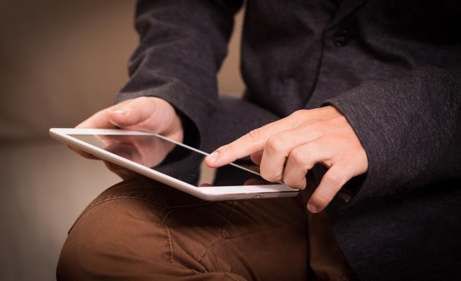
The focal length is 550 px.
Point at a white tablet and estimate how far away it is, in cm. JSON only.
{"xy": [164, 160], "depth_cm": 54.9}
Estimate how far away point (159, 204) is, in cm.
52.5
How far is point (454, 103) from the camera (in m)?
0.521
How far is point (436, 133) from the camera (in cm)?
50.5
